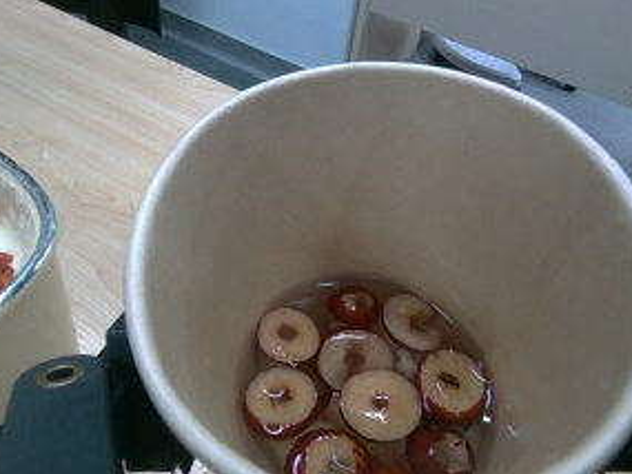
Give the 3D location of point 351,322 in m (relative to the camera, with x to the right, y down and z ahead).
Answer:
(0.010, 0.024, 0.134)

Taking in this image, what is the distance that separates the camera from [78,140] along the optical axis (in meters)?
0.391

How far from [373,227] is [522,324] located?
4.9 cm

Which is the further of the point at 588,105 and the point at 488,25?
the point at 588,105

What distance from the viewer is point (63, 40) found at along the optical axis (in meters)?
0.502

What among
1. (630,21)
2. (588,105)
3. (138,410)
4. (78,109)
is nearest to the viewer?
(138,410)

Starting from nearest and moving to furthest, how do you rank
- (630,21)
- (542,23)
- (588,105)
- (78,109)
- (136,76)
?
(78,109) → (136,76) → (630,21) → (542,23) → (588,105)

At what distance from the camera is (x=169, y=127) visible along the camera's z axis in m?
0.420

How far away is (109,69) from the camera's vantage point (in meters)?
0.473

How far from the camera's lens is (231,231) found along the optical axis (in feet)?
0.331

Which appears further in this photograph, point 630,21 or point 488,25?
point 488,25

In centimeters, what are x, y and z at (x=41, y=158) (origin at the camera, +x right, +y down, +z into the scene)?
(-20.8, -6.0, 37.0)

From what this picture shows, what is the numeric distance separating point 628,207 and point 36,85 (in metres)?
0.490

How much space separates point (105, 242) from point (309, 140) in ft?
0.835

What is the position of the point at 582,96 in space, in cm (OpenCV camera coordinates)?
(107.7, -56.9, 192.2)

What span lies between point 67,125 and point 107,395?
40.0 cm

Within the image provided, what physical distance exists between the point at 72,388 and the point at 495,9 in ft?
4.669

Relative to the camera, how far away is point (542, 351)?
9.3 centimetres

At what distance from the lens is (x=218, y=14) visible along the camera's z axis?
5.620 ft

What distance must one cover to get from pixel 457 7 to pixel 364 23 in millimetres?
295

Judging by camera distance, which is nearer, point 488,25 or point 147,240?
point 147,240

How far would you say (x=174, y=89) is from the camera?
463mm

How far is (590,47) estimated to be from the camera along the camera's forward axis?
1.174 metres
